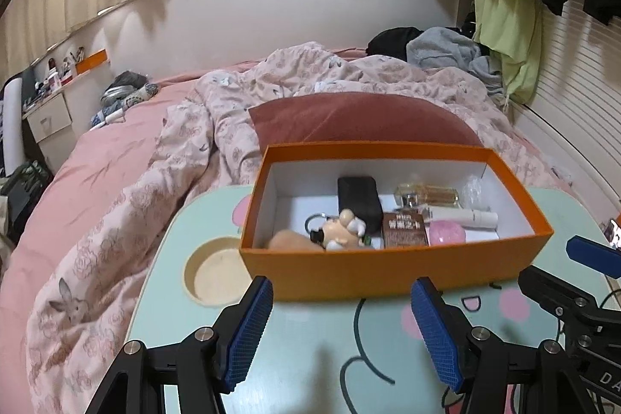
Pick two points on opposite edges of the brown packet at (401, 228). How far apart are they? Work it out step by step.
Actual size ≈ 4.0 cm
Opposite edges: (381, 229), (425, 227)
Apparent size = √((425 − 381)² + (229 − 227)²) = 44 px
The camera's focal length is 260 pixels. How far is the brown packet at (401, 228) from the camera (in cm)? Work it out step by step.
Distance from the camera = focal length × actual size / apparent size = 260 × 4.0 / 44 = 23.6 cm
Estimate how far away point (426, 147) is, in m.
0.251
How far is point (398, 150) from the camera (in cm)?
25.1
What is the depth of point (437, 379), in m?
0.153
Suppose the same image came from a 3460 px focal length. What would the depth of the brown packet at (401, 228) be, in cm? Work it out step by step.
Distance from the camera = focal length × actual size / apparent size = 3460 × 4.0 / 44 = 314.5 cm
